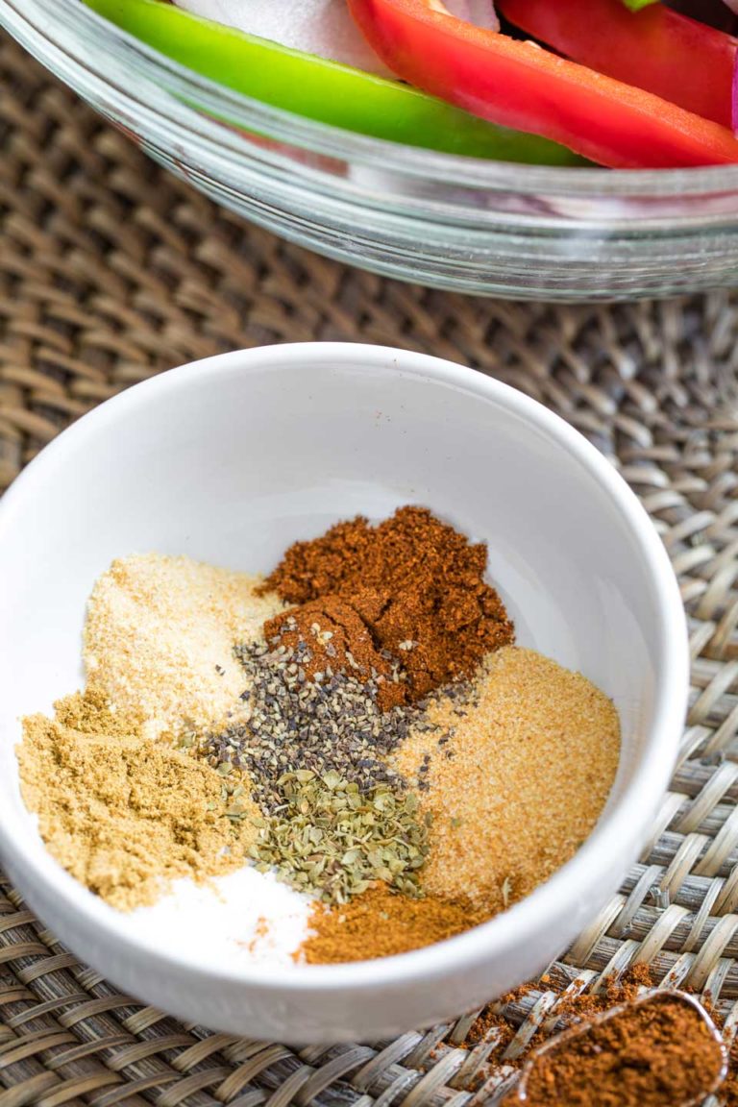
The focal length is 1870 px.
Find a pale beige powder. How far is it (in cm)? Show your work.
Location: (514, 777)
Endpoints: (457, 897), (563, 669)
Apparent size = √((563 - 457)² + (897 - 669)²) = 251 px
Physical size ≈ 3.8 cm
Distance from the camera = focal length × physical size / apparent size = 1870 × 3.8 / 251 = 28.3 cm
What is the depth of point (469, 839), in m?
0.277
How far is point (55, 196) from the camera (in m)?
0.362
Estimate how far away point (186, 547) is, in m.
0.313
